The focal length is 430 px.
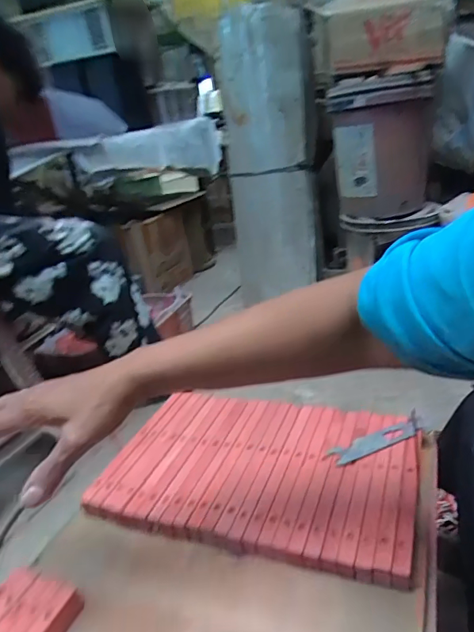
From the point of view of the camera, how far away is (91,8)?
1764 mm

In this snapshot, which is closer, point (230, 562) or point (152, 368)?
point (152, 368)

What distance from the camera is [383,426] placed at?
0.531 meters

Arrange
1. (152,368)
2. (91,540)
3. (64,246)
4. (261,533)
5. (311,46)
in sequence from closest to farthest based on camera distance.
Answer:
(152,368)
(261,533)
(91,540)
(64,246)
(311,46)

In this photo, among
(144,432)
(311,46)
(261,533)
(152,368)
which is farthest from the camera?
(311,46)

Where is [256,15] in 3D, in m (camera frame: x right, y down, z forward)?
(0.069, -0.965, 1.453)

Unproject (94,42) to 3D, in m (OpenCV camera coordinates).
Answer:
(-0.577, -1.116, 1.897)

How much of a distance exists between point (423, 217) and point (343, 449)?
101.6 cm

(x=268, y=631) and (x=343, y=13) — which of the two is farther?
(x=343, y=13)

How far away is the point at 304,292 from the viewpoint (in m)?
0.334

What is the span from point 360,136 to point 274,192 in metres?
0.380

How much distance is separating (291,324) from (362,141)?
1147mm

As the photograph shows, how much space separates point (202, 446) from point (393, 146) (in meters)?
0.984

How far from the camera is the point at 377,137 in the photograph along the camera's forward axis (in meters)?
1.137

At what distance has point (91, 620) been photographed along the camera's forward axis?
39.7 cm

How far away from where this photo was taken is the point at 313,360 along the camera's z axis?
343 mm

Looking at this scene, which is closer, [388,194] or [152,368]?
[152,368]

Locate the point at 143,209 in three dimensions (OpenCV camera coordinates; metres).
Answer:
(-0.434, -0.499, 2.113)

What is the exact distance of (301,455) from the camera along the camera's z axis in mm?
513

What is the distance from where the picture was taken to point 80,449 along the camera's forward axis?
0.327 metres

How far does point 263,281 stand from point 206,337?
1317 millimetres

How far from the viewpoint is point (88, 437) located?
12.95 inches

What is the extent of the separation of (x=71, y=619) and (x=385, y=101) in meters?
1.337
